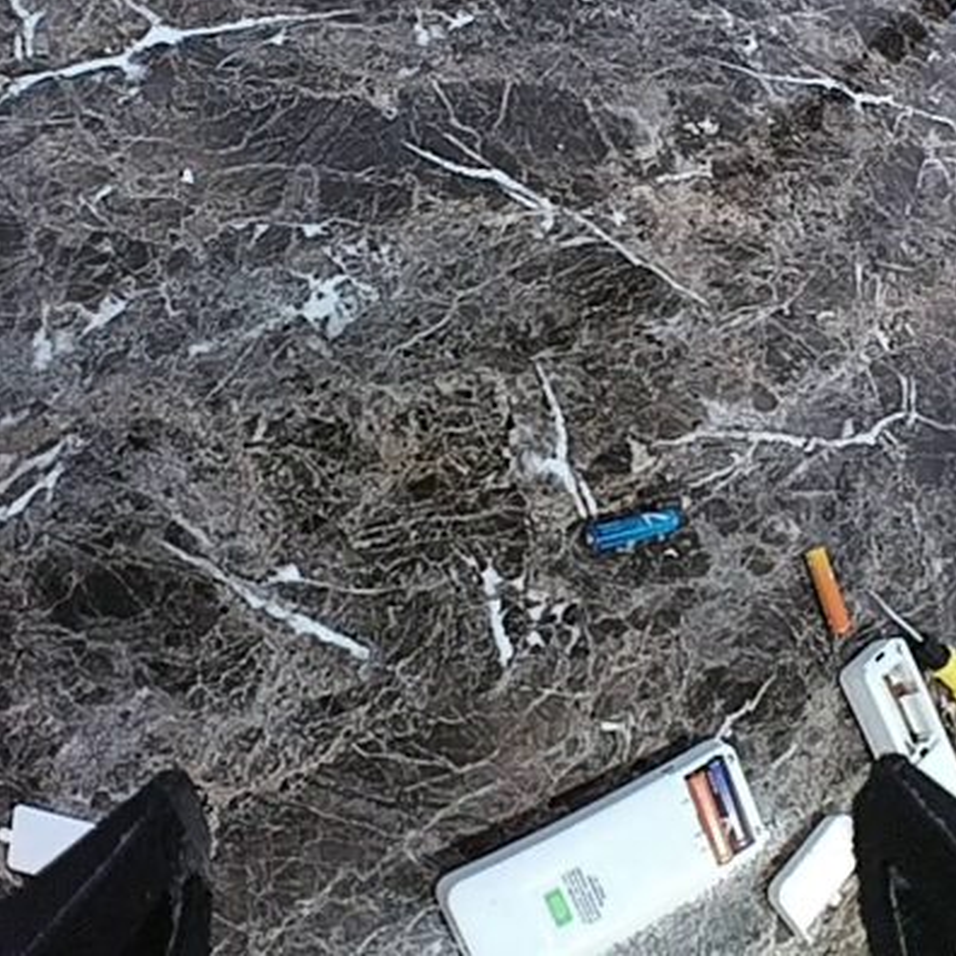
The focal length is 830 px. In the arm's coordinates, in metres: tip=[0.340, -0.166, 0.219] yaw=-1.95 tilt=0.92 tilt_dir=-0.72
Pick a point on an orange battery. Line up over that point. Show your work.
Orange battery: pixel (817, 558)
Going straight down, the gripper lands at: (297, 757)
Error right in the image ≈ 0.236 m
Error up in the image ≈ 0.086 m
Image right, in the arm's axes = (cos(yaw), sin(yaw)) = (cos(-1.95), sin(-1.95)) = (-0.370, -0.929)
Image up, in the arm's axes = (-sin(yaw), cos(yaw)) = (0.929, -0.370)
Move = error right × image right + error up × image up = 0.236 × (-0.370, -0.929) + 0.086 × (0.929, -0.370) = (-0.007, -0.251) m
New position = tip + move = (0.340, -0.166) + (-0.007, -0.251) = (0.333, -0.417) m
Length of the move = √((-0.007)² + (-0.251)²) = 0.251 m
Lined up before moving (within 0.02 m)? 0.251 ≥ 0.02, so no
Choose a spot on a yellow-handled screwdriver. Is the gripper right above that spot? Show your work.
Yellow-handled screwdriver: pixel (935, 655)
Going straight down, the gripper lands at: (297, 757)
Error right in the image ≈ 0.309 m
Error up in the image ≈ 0.034 m
Image right, in the arm's axes = (cos(yaw), sin(yaw)) = (cos(-1.95), sin(-1.95)) = (-0.370, -0.929)
Image up, in the arm's axes = (-sin(yaw), cos(yaw)) = (0.929, -0.370)
Move = error right × image right + error up × image up = 0.309 × (-0.370, -0.929) + 0.034 × (0.929, -0.370) = (-0.083, -0.300) m
New position = tip + move = (0.340, -0.166) + (-0.083, -0.300) = (0.257, -0.466) m
Length of the move = √((-0.083)² + (-0.300)²) = 0.311 m
Lined up (within 0.02 m)? 0.311 ≥ 0.02, so no
